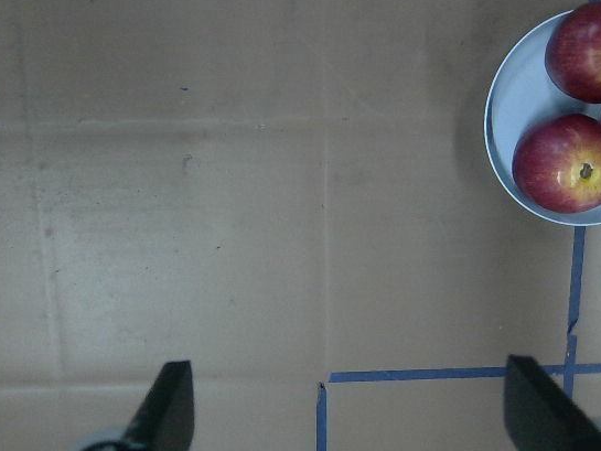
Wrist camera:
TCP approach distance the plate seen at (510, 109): 0.294m
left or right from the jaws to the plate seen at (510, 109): right
